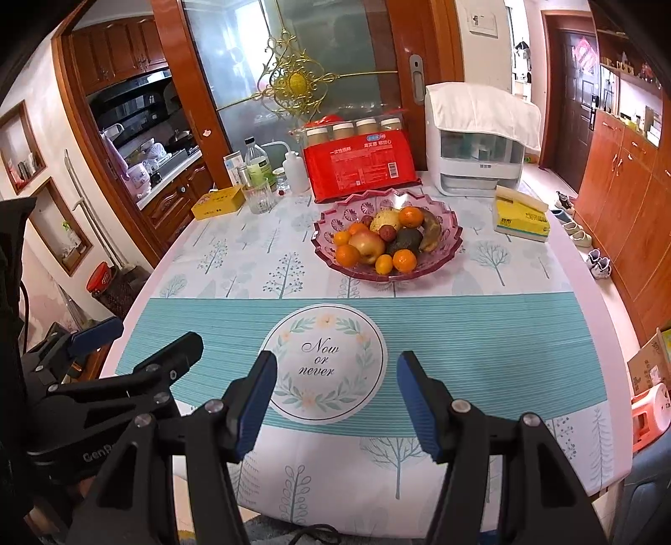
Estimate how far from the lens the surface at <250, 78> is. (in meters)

0.577

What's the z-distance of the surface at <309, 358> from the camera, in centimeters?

38.5

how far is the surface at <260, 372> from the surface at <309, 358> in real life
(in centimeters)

29.8

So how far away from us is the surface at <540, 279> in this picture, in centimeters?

38.7

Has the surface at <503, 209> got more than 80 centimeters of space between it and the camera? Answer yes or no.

No.

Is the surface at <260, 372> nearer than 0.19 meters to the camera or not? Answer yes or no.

Yes.

